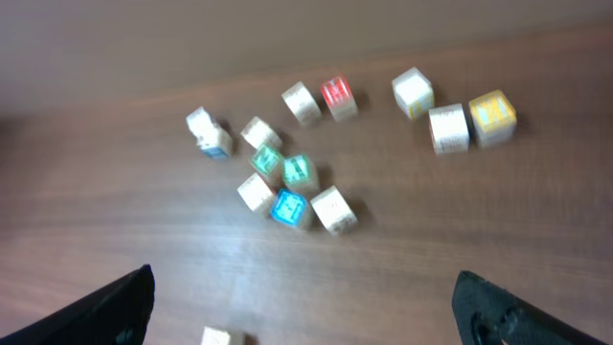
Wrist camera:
Scanning this image left to right, as in English, would you reach the cat cube at (447, 120) before or after the centre?
(1) after
(2) before
1
If someone pokes the left side of the blue-sided cube at (290, 206) from the camera's perspective, does it slide farther or closer with respect to the cat cube at (447, 120)?
(1) farther
(2) closer
2
